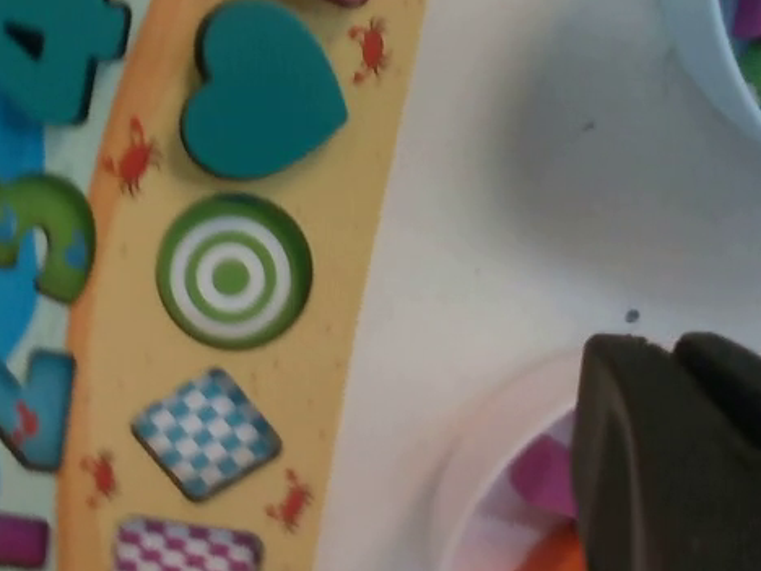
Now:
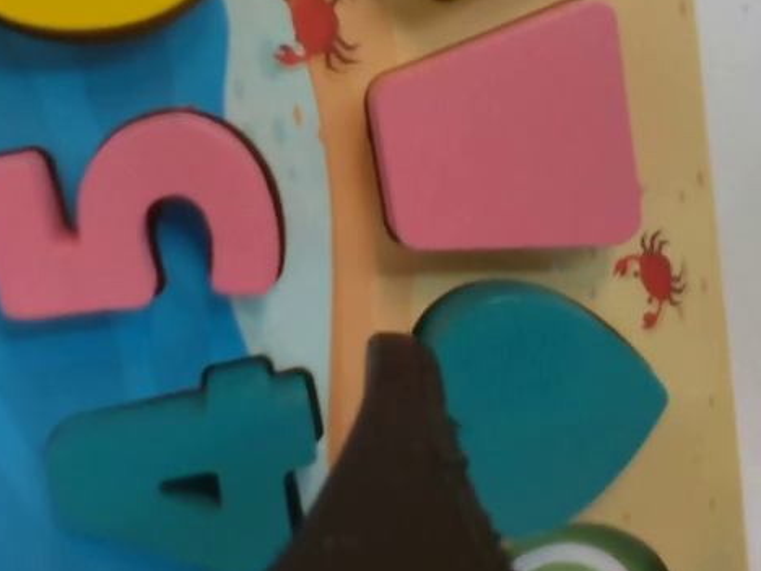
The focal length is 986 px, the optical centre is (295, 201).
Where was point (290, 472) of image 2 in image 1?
[93, 59]
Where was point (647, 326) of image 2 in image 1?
[355, 80]
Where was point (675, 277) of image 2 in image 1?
[383, 55]
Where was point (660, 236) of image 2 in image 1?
[383, 24]
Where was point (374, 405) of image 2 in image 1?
on the gripper
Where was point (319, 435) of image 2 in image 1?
[121, 52]
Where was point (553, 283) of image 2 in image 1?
[306, 21]
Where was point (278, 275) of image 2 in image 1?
out of view
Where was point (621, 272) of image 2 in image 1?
[351, 36]
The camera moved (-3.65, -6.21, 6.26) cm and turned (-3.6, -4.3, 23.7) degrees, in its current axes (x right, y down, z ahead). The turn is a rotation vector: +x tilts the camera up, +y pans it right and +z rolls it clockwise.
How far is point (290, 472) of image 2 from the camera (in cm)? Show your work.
In image 1: (93, 59)
Lens distortion: small
Without the rotation = (93, 59) rotated by (3.6, 4.3, -23.7) degrees = (114, 77)
Disparity in y = 77 - 472 = -395 px
Pixels from centre = 77 - 201 = -124 px
Depth = (focal length · move down - pixels from centre · move ahead) / disparity = (986 · (-6.21) - (-124) · 6.26) / (-395) = (-6123.06 - (-776.24)) / (-395) = -5346.82 / (-395) = 13.5 cm
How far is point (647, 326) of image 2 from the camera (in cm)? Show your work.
In image 1: (355, 80)
Lens distortion: small
Without the rotation = (355, 80) rotated by (3.6, 4.3, -23.7) degrees = (361, -12)
Disparity in y = -12 - 326 = -338 px
Pixels from centre = -12 - 201 = -213 px
Depth = (focal length · move down - pixels from centre · move ahead) / disparity = (986 · (-6.21) - (-213) · 6.26) / (-338) = (-6123.06 - (-1333.38)) / (-338) = -4789.68 / (-338) = 14.2 cm
